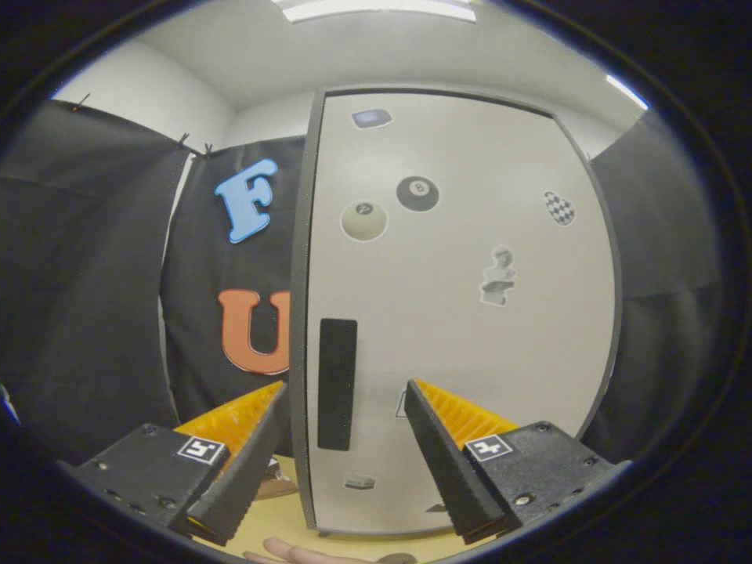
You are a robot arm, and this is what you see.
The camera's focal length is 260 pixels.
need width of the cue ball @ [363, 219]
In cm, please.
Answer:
roughly 4.4 centimeters
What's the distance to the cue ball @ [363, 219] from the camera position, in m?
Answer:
0.240 meters, roughly.
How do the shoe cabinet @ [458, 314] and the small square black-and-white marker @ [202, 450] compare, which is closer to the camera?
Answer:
It's the small square black-and-white marker.
